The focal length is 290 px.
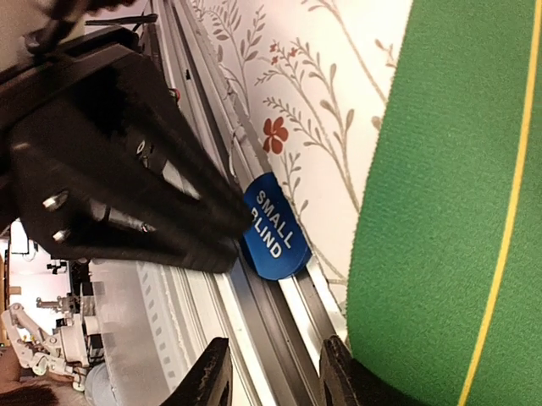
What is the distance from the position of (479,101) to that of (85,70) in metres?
0.111

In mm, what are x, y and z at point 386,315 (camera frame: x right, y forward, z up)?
(29, 66, -29)

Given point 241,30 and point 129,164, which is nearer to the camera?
point 129,164

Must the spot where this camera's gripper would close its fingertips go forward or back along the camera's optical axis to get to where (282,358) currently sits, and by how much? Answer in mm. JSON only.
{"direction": "forward", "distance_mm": 20}

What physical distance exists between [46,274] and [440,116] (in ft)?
11.228

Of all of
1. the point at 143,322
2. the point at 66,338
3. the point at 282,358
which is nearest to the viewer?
the point at 282,358

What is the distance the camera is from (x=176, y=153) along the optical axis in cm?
9.3

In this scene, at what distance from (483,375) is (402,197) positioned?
0.049 metres

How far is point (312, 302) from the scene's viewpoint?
0.362 ft

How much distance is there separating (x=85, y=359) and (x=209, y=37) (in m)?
0.876

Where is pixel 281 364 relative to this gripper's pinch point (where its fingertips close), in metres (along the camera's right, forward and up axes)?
(0.002, 0.018, -0.018)

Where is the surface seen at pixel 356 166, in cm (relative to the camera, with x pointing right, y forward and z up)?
(2.4, 8.0, 1.0)

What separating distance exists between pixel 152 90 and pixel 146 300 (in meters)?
0.177

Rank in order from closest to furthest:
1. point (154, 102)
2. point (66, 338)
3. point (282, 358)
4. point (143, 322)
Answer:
point (154, 102), point (282, 358), point (143, 322), point (66, 338)

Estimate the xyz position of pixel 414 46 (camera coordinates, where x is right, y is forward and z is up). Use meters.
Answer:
(0.038, 0.063, 0.041)

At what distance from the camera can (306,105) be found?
94 millimetres

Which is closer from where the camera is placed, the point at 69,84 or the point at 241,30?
the point at 69,84

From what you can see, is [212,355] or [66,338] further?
[66,338]

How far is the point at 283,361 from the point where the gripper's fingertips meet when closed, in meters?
0.026

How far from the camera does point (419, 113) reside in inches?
2.48

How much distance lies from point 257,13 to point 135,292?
23.5 cm

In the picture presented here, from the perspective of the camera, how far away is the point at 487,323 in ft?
0.154

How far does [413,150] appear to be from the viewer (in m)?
0.064

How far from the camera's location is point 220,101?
175 millimetres

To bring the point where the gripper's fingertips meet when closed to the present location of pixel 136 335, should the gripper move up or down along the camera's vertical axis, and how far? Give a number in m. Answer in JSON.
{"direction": "down", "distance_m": 0.077}

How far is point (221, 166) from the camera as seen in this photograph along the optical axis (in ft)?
0.544

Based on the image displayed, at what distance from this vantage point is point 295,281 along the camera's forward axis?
11.8 cm
